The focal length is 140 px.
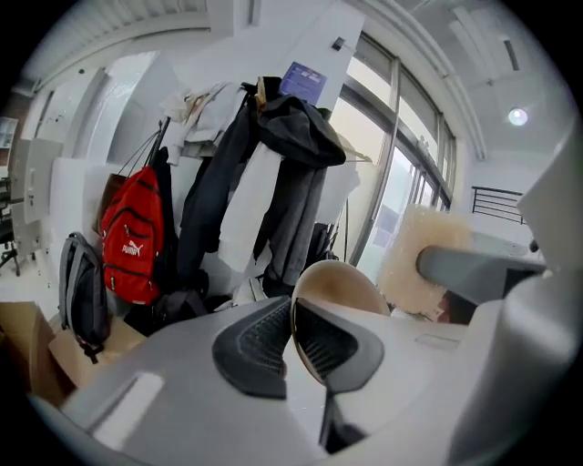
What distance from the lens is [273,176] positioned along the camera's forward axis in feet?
1.507

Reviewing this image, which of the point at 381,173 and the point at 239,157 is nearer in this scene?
the point at 239,157

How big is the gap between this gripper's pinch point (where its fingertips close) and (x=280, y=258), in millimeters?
453

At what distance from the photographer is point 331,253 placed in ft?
2.563

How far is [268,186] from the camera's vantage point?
0.458 meters

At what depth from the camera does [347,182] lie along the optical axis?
2.337 ft

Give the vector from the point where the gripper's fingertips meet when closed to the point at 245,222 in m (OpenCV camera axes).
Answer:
(-0.152, -0.079, 0.326)

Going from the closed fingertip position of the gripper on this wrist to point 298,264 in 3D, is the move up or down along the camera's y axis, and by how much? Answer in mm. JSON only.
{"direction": "down", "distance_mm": 89}

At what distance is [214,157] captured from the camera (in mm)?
405

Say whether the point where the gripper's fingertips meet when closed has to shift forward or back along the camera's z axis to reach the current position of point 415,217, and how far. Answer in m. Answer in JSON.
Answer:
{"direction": "back", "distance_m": 0.022}

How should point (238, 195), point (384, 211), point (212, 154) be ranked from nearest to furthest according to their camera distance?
point (238, 195) → point (212, 154) → point (384, 211)

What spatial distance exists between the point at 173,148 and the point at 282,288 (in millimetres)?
824

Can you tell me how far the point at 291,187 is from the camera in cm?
56.1

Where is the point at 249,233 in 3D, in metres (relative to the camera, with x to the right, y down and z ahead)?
(-0.136, 0.011, 0.452)

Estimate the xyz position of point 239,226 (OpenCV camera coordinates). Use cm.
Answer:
(-16.4, -1.3, 43.0)

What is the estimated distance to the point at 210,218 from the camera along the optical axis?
43.8 cm

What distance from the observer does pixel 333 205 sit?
2.382 ft

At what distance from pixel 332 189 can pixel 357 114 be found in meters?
1.447

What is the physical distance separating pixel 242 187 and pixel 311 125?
0.325m

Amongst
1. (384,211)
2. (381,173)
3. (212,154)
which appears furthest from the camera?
(384,211)

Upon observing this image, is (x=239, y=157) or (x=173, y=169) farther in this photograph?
(x=173, y=169)

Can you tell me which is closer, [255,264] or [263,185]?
[263,185]

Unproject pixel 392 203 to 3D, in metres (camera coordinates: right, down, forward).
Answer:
(1.424, -0.373, 1.624)

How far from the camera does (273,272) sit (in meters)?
0.575

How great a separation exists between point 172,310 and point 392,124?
2.724 meters

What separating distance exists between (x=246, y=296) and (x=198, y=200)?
608mm

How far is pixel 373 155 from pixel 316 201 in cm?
154.2
